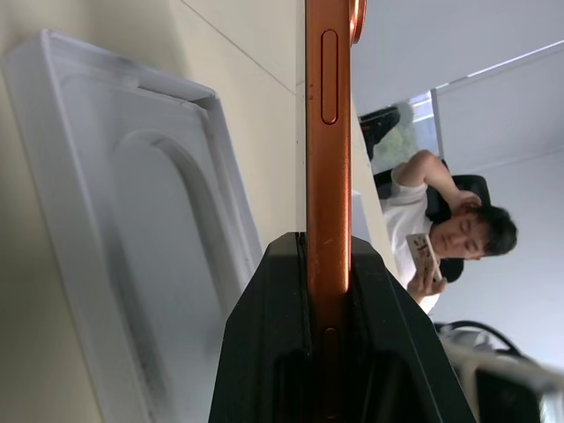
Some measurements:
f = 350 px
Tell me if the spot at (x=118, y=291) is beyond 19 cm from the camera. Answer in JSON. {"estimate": false}
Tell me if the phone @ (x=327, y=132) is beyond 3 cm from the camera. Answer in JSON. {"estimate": true}
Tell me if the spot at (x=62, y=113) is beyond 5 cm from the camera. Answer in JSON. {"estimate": true}
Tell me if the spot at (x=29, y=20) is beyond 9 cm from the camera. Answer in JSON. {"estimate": true}
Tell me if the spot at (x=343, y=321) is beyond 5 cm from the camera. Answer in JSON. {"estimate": true}
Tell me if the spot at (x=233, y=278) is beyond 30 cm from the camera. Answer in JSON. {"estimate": false}
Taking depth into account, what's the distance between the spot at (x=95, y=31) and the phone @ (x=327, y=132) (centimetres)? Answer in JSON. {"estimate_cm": 13.2}
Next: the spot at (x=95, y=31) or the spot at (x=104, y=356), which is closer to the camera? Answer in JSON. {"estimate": "spot at (x=104, y=356)"}
